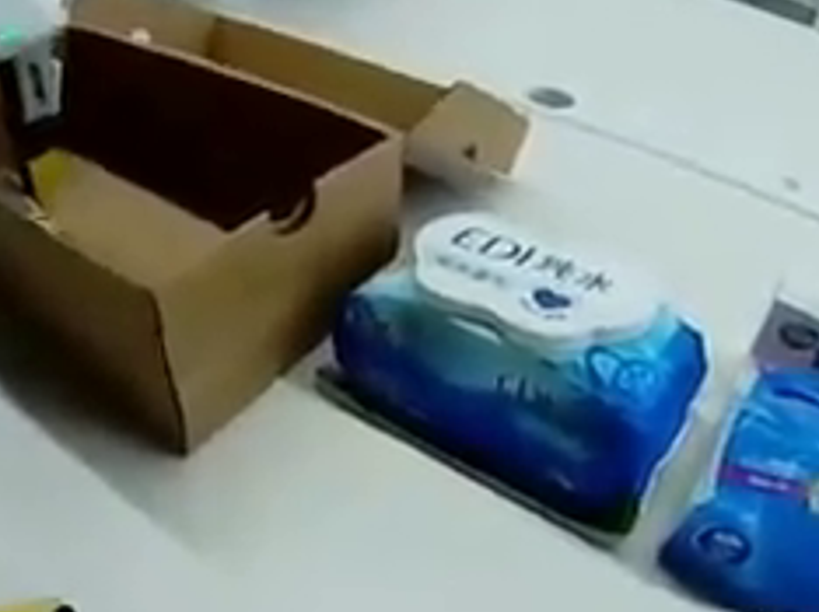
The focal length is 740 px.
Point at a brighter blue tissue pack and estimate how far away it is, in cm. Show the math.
Position in the image: (530, 358)
Edges: (383, 277), (676, 435)
Apparent span = sqrt((676 - 383)^2 + (435 - 277)^2) = 333 px
Actual span: about 13.5 cm
Distance from the camera = focal length * actual span / apparent span = 740 * 13.5 / 333 = 30.0 cm
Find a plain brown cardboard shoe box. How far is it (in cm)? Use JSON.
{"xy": [225, 169], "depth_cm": 41.9}
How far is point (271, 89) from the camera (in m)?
0.374
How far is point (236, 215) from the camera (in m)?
0.425
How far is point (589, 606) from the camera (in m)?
0.257
